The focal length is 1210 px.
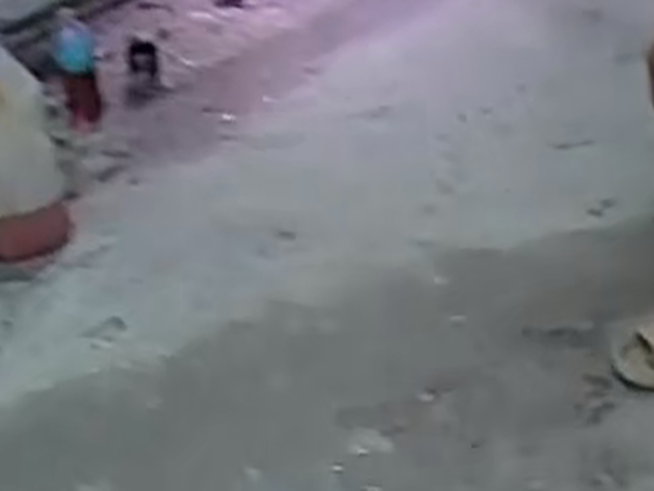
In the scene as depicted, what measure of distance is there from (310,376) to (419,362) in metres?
0.190

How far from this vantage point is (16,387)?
1.972 meters

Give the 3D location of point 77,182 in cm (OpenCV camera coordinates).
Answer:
(-52.3, -13.1, 264.4)

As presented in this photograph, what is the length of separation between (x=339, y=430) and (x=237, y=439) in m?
0.163

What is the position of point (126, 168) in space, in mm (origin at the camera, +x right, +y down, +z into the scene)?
(-419, -161, 2631)

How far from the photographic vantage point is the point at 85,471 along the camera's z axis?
1.734 metres

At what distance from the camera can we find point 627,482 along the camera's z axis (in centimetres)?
155.2

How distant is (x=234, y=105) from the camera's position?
2.886m

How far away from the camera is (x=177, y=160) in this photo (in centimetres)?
260.1

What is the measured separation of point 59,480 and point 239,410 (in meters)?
0.299

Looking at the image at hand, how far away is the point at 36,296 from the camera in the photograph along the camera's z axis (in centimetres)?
219.3

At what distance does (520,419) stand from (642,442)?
17.0 cm

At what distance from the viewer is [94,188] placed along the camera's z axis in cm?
256.0

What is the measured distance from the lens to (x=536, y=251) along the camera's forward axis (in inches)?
82.15

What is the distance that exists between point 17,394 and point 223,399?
326mm

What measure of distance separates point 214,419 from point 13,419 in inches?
12.35

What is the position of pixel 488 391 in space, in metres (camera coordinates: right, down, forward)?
(0.230, 0.208, 1.705)

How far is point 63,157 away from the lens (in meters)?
2.622
